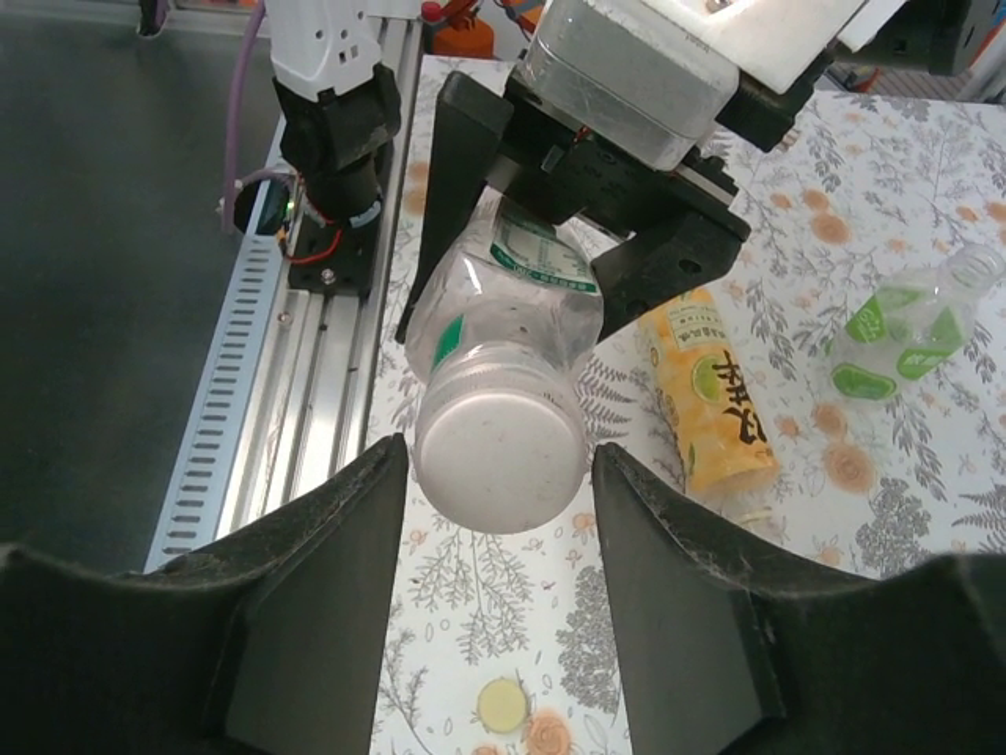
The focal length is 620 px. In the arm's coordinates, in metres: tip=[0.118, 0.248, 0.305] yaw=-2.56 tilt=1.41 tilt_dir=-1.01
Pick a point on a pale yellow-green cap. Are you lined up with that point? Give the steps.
Pale yellow-green cap: pixel (503, 705)
Where the gripper would land if lowered straight down: (498, 454)
Error right in the picture: about 0.029 m
Error up in the picture: about -0.039 m
Picture right, in the arm's axes = (cos(yaw), sin(yaw)) = (cos(-2.56), sin(-2.56)) = (-0.836, -0.549)
Picture up, in the arm's axes = (-sin(yaw), cos(yaw)) = (0.549, -0.836)
Move = error right * picture right + error up * picture up = 0.029 * (-0.836, -0.549) + (-0.039) * (0.549, -0.836) = (-0.046, 0.017) m
New position = tip + move = (0.118, 0.248) + (-0.046, 0.017) = (0.072, 0.265) m
Length of the move = sqrt((-0.046)^2 + 0.017^2) = 0.049 m
Lined up (within 0.02 m)? 0.049 >= 0.02, so no
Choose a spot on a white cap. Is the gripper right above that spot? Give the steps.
White cap: pixel (494, 460)
Where the gripper would land if lowered straight down: (498, 454)
Error right in the picture: about -0.002 m
Error up in the picture: about -0.006 m
Picture right, in the arm's axes = (cos(yaw), sin(yaw)) = (cos(-2.56), sin(-2.56)) = (-0.836, -0.549)
Picture up, in the arm's axes = (-sin(yaw), cos(yaw)) = (0.549, -0.836)
Move = error right * picture right + error up * picture up = -0.002 * (-0.836, -0.549) + (-0.006) * (0.549, -0.836) = (-0.002, 0.006) m
New position = tip + move = (0.118, 0.248) + (-0.002, 0.006) = (0.116, 0.254) m
Length of the move = sqrt((-0.002)^2 + 0.006^2) = 0.006 m
Lined up (within 0.02 m)? 0.006 < 0.02, so yes
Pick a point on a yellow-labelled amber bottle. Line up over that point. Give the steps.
Yellow-labelled amber bottle: pixel (715, 395)
Where the gripper would land if lowered straight down: (498, 454)
Error right in the picture: about 0.174 m
Error up in the picture: about 0.154 m
Picture right, in the arm's axes = (cos(yaw), sin(yaw)) = (cos(-2.56), sin(-2.56)) = (-0.836, -0.549)
Picture up, in the arm's axes = (-sin(yaw), cos(yaw)) = (0.549, -0.836)
Move = error right * picture right + error up * picture up = 0.174 * (-0.836, -0.549) + 0.154 * (0.549, -0.836) = (-0.061, -0.224) m
New position = tip + move = (0.118, 0.248) + (-0.061, -0.224) = (0.057, 0.024) m
Length of the move = sqrt((-0.061)^2 + (-0.224)^2) = 0.232 m
Already lined up (within 0.02 m)? 0.232 >= 0.02, so no
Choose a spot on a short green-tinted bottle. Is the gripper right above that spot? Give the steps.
Short green-tinted bottle: pixel (904, 331)
Where the gripper would land if lowered straight down: (498, 454)
Error right in the picture: about 0.299 m
Error up in the picture: about 0.187 m
Picture right, in the arm's axes = (cos(yaw), sin(yaw)) = (cos(-2.56), sin(-2.56)) = (-0.836, -0.549)
Picture up, in the arm's axes = (-sin(yaw), cos(yaw)) = (0.549, -0.836)
Move = error right * picture right + error up * picture up = 0.299 * (-0.836, -0.549) + 0.187 * (0.549, -0.836) = (-0.147, -0.320) m
New position = tip + move = (0.118, 0.248) + (-0.147, -0.320) = (-0.029, -0.072) m
Length of the move = sqrt((-0.147)^2 + (-0.320)^2) = 0.352 m
Lined up (within 0.02 m)? 0.352 >= 0.02, so no
